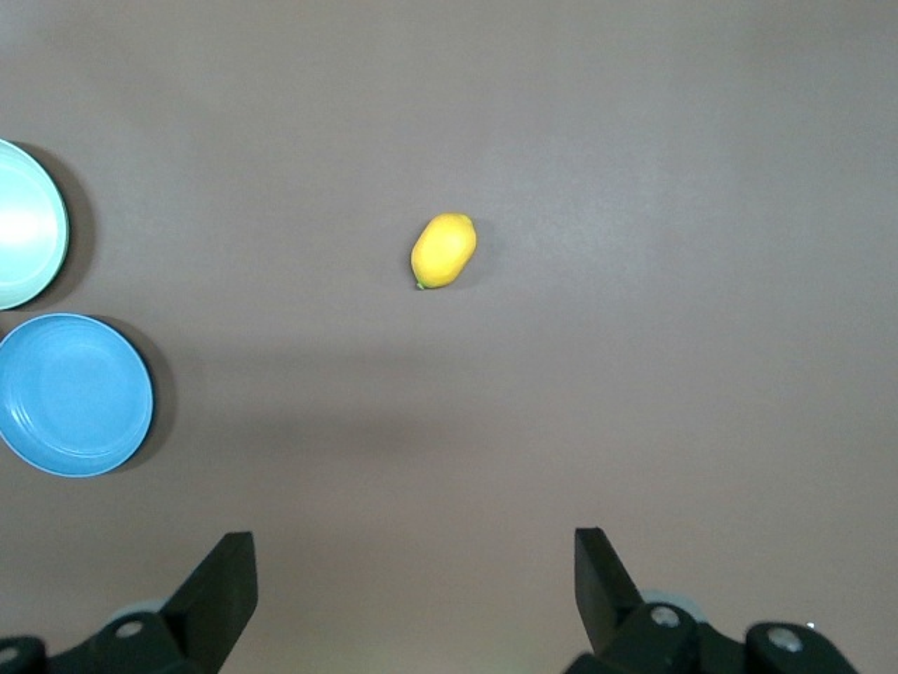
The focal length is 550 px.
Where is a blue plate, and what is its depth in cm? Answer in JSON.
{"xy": [76, 389], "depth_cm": 65.0}
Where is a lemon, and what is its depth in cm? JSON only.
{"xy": [446, 242], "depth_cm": 56.9}
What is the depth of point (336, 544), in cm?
67.5
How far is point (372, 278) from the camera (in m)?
0.634
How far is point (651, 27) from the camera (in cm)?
58.9
